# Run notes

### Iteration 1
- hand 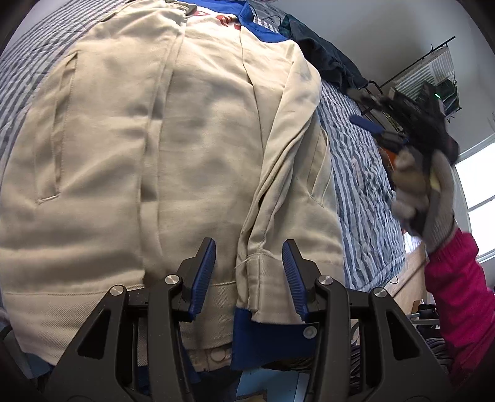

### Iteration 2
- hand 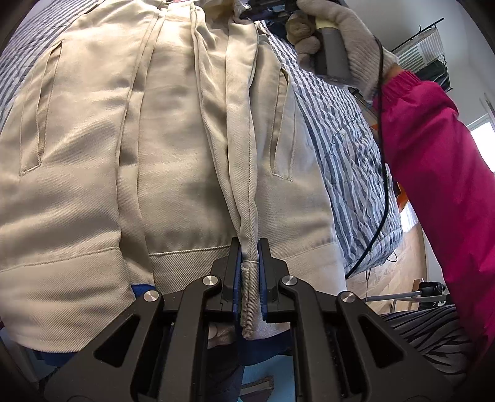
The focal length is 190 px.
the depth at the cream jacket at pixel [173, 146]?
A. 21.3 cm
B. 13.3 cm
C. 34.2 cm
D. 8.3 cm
B
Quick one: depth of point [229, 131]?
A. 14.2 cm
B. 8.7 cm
A
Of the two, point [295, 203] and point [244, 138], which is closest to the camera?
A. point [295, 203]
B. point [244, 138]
B
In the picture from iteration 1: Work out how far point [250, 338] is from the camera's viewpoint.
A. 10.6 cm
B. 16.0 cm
A
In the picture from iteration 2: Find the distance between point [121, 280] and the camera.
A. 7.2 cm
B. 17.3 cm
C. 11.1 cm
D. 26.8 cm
A
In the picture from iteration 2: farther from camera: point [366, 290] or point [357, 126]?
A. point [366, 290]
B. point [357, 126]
A
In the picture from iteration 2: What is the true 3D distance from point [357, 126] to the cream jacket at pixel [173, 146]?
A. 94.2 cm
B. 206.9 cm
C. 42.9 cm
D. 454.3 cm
C
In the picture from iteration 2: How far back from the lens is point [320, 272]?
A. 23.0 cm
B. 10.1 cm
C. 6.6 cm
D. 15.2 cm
D
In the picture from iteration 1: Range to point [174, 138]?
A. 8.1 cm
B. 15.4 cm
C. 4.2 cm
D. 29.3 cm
B
